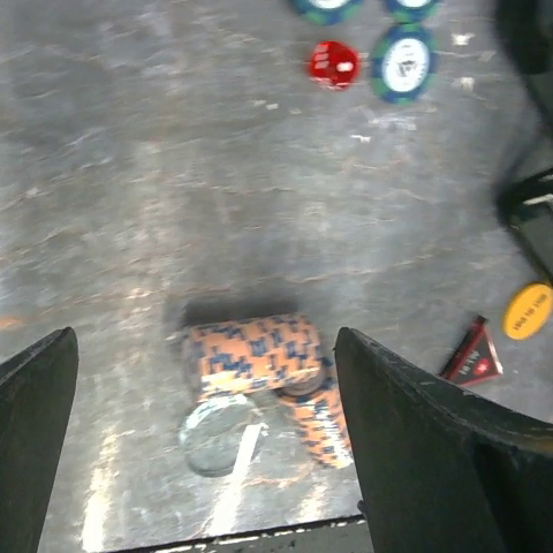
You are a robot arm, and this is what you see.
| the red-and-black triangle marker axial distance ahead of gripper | 10 cm |
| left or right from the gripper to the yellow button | right |
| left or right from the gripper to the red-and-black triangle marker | right |
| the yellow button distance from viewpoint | 38 cm |
